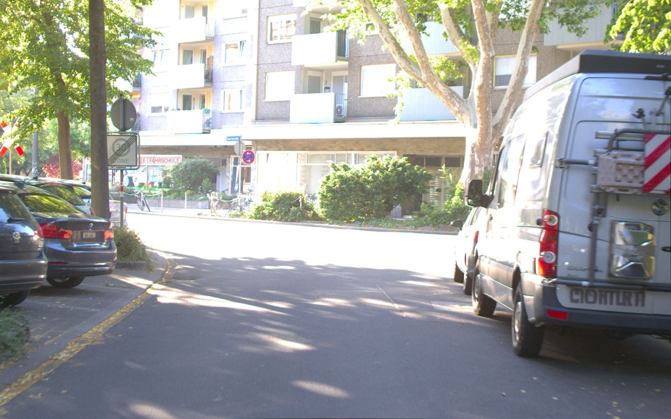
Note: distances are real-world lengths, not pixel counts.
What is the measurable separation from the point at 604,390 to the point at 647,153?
200 cm

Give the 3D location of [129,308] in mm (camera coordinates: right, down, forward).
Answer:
(-2500, 1262, 14661)

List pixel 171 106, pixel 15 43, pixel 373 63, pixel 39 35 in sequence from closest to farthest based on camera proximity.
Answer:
1. pixel 39 35
2. pixel 15 43
3. pixel 373 63
4. pixel 171 106

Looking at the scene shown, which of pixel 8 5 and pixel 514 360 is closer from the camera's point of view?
pixel 514 360

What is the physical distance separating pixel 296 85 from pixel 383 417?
50878 mm

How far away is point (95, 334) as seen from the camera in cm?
1219

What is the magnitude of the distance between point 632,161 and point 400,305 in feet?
20.6

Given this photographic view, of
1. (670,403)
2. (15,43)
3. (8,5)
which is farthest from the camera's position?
(15,43)

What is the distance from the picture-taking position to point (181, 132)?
244ft

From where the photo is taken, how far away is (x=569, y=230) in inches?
399

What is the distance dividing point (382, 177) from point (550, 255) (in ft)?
104

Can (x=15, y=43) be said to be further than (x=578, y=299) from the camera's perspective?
Yes

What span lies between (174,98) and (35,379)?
67011 mm

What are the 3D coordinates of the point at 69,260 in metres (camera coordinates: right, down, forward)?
(-3.33, 0.70, 15.15)

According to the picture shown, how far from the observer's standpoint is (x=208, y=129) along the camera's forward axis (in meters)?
71.2

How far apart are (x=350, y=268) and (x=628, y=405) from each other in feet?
44.5

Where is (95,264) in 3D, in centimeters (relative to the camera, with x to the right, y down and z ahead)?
(-305, 76, 1538)

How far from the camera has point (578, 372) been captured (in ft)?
33.8

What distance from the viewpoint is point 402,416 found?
26.4 feet

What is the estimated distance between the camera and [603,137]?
33.4 ft

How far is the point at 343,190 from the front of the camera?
43599 millimetres

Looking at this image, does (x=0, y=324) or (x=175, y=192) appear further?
(x=175, y=192)

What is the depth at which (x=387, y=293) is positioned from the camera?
17398mm
